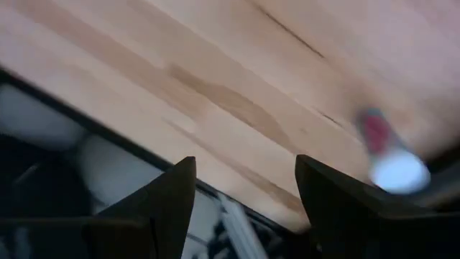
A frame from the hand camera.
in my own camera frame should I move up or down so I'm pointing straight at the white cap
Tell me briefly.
Direction: down.

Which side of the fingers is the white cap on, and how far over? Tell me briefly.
Close to 9.1 centimetres right.

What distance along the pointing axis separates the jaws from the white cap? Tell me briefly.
About 2.3 centimetres.

